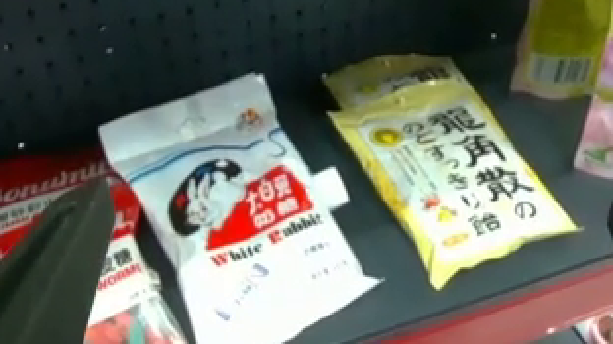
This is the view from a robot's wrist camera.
The point at (x=164, y=116): more than 90 centimetres from the lens or not?
Answer:
no
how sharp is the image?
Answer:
a bit soft and blurry
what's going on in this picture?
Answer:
several bags of candy are sitting on a dark store-style shelf with a perforated back panel, and part of a dark gripper shows at the left edge.
From where this photo was taken, how far away is the snack bags @ (x=260, y=242) in cm? A rough figure will do. Say it as you would aloud.
Answer:
forty-six centimetres
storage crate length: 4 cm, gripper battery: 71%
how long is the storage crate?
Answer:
4 cm
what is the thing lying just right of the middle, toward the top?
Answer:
it's a yellow and white bag with big black japanese writing on it.
